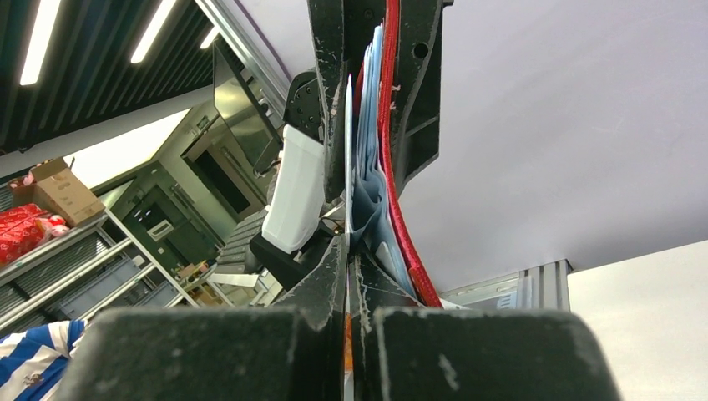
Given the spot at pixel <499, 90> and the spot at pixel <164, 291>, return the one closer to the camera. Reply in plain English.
It looks like the spot at pixel <499, 90> is nearer.
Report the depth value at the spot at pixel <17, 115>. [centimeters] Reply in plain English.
I'd estimate 278.4 cm.
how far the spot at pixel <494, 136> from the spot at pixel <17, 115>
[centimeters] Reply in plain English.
About 361.8 cm.
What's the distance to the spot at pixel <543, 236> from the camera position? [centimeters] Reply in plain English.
67.1 cm from the camera.
